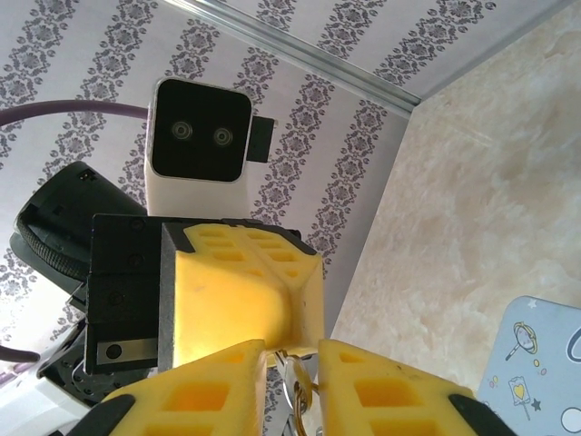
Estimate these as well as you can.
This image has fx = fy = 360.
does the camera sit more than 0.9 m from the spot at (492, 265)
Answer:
no
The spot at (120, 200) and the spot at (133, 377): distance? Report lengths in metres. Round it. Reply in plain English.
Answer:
It comes to 0.12 m.
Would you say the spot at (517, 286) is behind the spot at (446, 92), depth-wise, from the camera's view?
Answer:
no
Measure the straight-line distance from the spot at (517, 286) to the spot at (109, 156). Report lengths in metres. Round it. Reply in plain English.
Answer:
It's about 0.71 m.
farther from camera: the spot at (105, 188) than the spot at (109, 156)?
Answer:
no
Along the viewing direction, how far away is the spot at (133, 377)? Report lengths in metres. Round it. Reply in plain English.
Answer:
0.24 m.
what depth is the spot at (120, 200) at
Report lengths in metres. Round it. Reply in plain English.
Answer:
I'd say 0.22 m.
